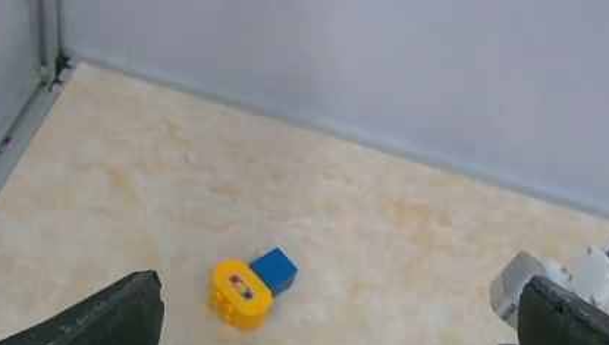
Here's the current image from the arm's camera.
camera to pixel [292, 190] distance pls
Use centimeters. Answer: 72.3 centimeters
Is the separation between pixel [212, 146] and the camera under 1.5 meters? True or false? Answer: true
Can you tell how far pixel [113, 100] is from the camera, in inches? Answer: 29.3 inches
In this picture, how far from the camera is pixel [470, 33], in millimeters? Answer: 710 millimeters
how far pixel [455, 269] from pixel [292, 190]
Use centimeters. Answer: 20.5 centimeters
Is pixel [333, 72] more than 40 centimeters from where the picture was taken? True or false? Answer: true
